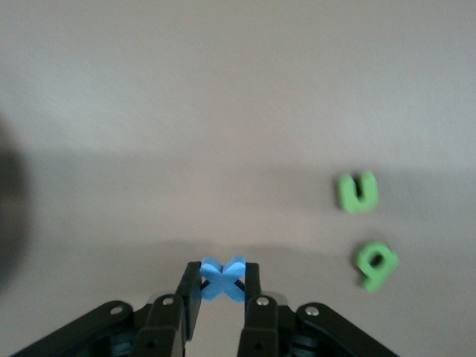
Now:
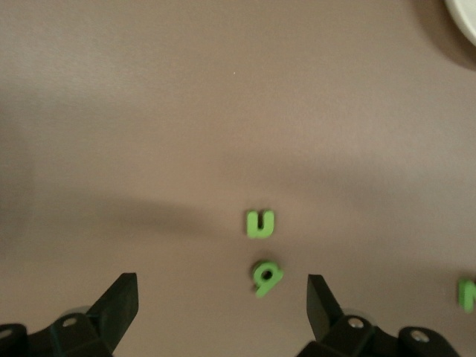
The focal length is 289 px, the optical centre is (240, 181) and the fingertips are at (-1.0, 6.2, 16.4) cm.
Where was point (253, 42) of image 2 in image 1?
out of view
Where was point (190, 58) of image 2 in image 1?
out of view
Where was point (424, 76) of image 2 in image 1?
out of view
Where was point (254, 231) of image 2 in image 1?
[352, 202]
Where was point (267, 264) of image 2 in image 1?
[374, 245]
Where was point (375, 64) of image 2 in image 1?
out of view
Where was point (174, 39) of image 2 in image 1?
out of view
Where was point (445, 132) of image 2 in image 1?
out of view
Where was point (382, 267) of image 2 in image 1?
out of view
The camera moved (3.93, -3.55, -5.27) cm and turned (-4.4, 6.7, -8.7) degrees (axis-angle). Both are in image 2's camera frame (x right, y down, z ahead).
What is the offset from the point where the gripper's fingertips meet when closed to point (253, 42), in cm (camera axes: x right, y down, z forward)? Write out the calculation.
Match in image 1: out of view, so can't triangulate
Depth by eye ≈ 23.1 cm
Right of the camera ≈ 1.1 cm
Down from the camera ≈ -11.3 cm
Offset = (right, down, depth) − fingertips = (1.1, -11.3, 23.1) − (-1.0, 6.2, 16.4) = (2.1, -17.5, 6.7) cm
Between the fingers? no
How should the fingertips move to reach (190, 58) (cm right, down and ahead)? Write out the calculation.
Match in image 1: out of view, so can't triangulate
Depth by eye ≈ 22.9 cm
Right of the camera = (x − centre x) × depth / focal length = (190 − 240) × 22.9 / 289 = -4.0 cm
Down from the camera = (y − centre y) × depth / focal length = (58 − 181) × 22.9 / 289 = -9.7 cm
Offset = (right, down, depth) − fingertips = (-4.0, -9.7, 22.9) − (-1.0, 6.2, 16.4) = (-3.0, -15.9, 6.5) cm
Between the fingers? no
